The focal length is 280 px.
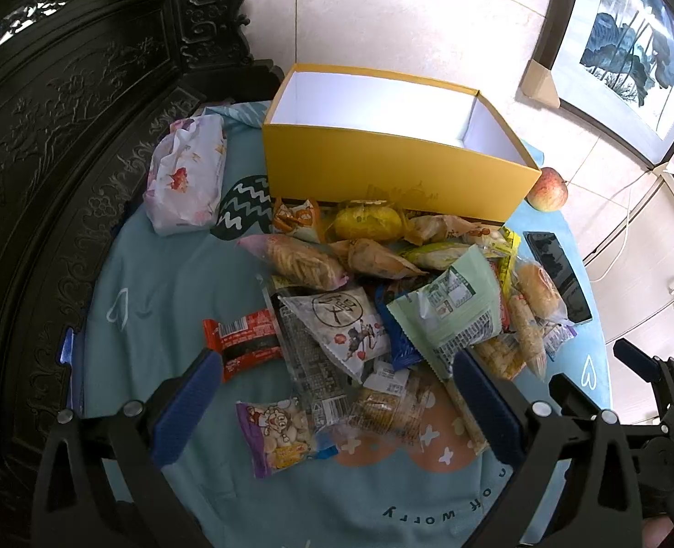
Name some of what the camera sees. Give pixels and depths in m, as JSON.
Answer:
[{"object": "open yellow box", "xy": [397, 175], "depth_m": 0.298}, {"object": "red wafer packet", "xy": [241, 340], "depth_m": 0.236}, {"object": "floral tissue pack", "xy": [188, 175], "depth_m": 0.307}, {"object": "light blue printed cloth", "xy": [154, 299], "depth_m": 0.266}, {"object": "white triangular packet", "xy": [342, 326], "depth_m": 0.215}, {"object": "apple", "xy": [549, 190], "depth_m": 0.350}]

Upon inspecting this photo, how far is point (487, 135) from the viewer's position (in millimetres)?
369

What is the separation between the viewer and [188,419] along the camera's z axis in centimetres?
7.2

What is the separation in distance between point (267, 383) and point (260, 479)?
0.301 ft

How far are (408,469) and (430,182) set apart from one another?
0.301 m

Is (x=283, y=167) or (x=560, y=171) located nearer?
(x=283, y=167)

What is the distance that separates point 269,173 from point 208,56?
0.314 metres

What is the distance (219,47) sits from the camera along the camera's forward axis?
13.44 inches

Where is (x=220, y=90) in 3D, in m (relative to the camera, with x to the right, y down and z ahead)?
(-0.218, -0.341, 0.415)

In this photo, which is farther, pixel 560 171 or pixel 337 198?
pixel 560 171

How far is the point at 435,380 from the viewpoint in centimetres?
24.9

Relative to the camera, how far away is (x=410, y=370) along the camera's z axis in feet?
0.765

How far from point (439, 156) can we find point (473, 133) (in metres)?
0.230

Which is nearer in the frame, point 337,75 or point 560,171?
point 337,75

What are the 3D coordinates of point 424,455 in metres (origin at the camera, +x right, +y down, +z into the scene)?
(0.080, 0.166, 0.212)

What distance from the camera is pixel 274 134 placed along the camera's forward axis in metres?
0.258

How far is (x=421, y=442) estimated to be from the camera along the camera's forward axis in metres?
0.218

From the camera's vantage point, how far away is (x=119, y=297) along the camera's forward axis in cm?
24.9
